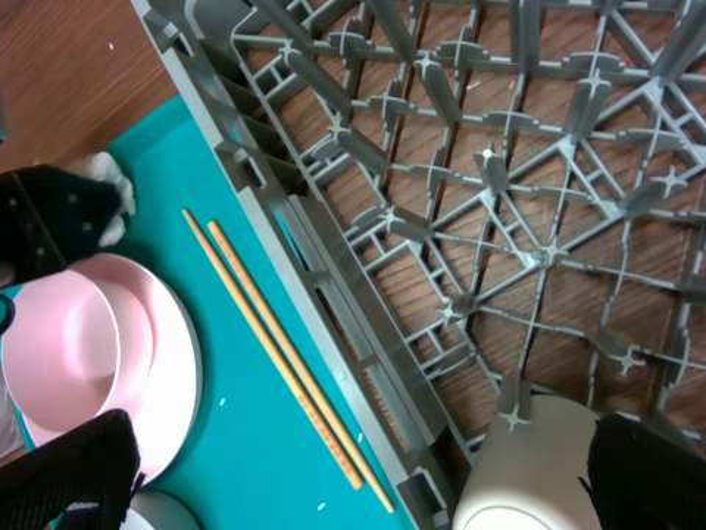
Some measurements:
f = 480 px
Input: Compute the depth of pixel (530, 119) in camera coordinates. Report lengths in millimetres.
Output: 269 millimetres, roughly.
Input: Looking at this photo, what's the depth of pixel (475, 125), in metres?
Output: Close to 0.299 metres.
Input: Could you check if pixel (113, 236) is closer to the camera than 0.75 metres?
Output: Yes
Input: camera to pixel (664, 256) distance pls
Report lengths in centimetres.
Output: About 26.1 centimetres.
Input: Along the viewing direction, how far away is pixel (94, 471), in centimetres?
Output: Depth: 8.2 centimetres.
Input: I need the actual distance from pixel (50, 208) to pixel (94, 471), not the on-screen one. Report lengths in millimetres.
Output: It's about 266 millimetres.
